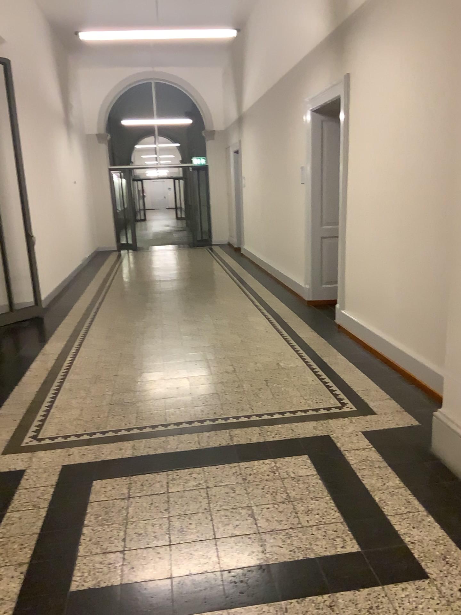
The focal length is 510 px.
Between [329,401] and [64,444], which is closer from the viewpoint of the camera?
[64,444]

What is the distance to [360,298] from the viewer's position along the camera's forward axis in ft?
15.5

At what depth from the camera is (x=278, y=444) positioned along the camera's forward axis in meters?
3.06

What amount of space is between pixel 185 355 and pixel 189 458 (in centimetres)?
174

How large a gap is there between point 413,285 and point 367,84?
185 cm

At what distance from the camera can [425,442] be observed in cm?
299

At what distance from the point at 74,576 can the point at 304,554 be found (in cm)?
95

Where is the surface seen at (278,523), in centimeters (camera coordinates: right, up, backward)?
(22, -102, -233)

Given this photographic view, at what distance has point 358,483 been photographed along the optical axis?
2.62 metres

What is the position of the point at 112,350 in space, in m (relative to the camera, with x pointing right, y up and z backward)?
(-1.11, -0.47, -4.84)

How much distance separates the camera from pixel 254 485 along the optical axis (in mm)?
2650

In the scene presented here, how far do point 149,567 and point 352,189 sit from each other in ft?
12.0

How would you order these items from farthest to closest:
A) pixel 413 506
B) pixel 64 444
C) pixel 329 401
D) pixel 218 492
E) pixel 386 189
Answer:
pixel 386 189, pixel 329 401, pixel 64 444, pixel 218 492, pixel 413 506

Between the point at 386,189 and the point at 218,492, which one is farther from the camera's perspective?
the point at 386,189

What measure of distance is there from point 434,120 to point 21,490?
3.32 m

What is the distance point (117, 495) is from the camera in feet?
8.55

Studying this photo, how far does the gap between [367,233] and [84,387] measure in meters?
2.73

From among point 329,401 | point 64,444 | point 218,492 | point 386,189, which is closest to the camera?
point 218,492

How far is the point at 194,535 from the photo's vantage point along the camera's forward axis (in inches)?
89.8

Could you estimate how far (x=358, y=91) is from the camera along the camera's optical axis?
15.0 ft

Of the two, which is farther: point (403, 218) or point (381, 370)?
point (381, 370)

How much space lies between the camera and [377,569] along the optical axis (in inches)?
80.2

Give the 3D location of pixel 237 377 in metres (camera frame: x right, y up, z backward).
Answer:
(0.07, -0.61, -4.08)
